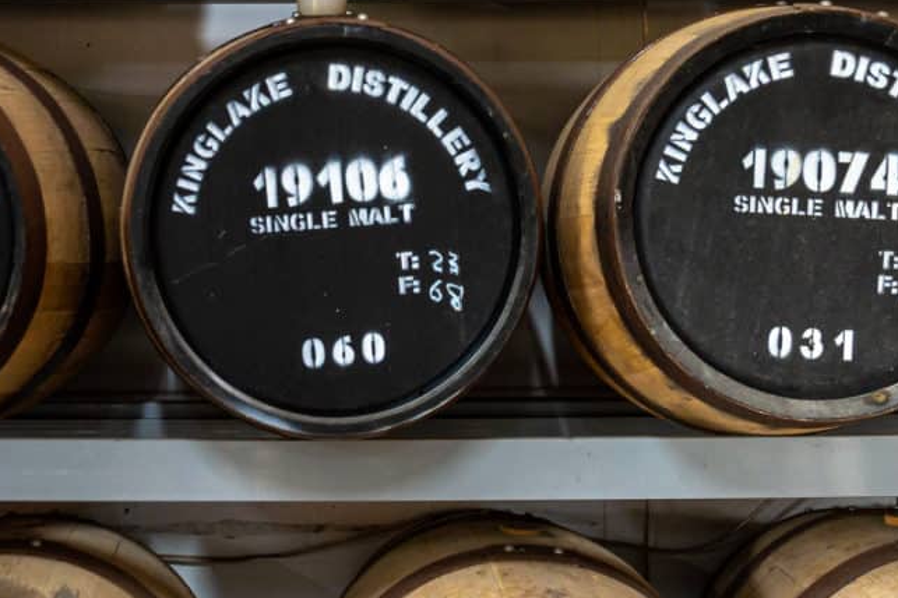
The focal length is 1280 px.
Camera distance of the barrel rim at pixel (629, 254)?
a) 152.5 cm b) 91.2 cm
a) 152.5 cm
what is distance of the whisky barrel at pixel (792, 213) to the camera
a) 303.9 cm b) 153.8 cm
b) 153.8 cm
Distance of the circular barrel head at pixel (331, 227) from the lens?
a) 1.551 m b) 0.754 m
a) 1.551 m
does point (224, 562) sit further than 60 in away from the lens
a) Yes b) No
a) Yes
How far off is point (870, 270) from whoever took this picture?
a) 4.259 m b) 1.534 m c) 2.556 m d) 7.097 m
b) 1.534 m
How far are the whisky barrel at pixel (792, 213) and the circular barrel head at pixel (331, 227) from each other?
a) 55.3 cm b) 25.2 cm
a) 55.3 cm
